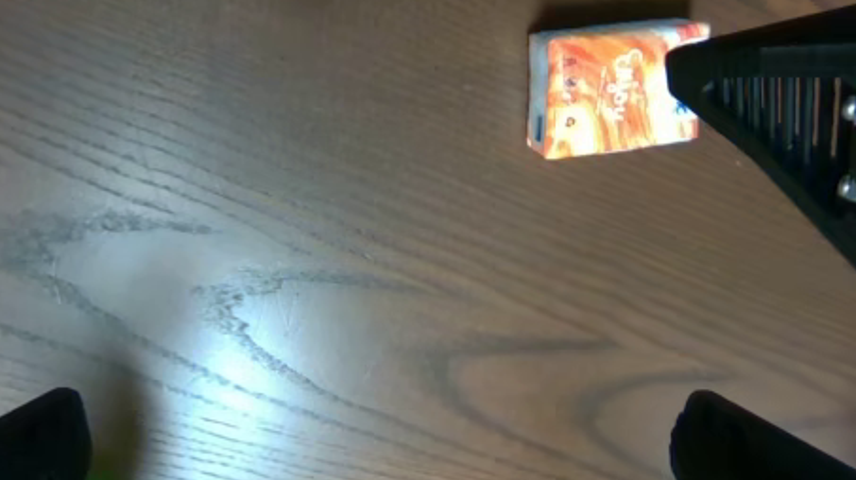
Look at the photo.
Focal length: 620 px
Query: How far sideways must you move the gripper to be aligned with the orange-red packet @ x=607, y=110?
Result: That's 9.8 cm to the right.
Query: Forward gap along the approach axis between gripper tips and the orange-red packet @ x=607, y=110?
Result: Roughly 18.4 cm.
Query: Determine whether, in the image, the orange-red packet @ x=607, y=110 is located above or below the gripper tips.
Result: The orange-red packet @ x=607, y=110 appears above the gripper tips in the image.
